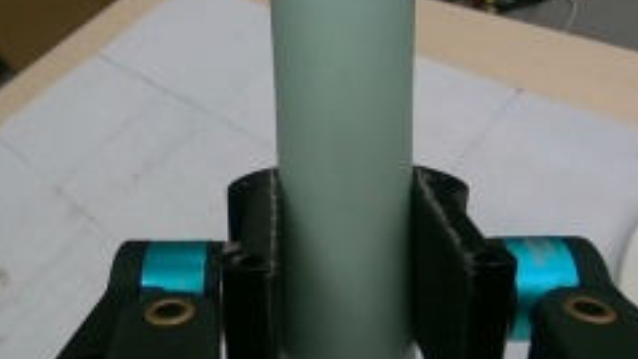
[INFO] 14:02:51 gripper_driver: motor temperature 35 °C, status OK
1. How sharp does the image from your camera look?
Somewhat soft and grainy
2. Depth estimate for pixel (156, 151), please. Measure in centimetres.
I'd estimate 46.9 cm.
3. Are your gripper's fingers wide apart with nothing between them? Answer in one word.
No
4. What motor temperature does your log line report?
The log line reports a motor temperature of 35 °C.
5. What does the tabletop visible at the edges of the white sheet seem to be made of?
Light-coloured wood or wood laminate
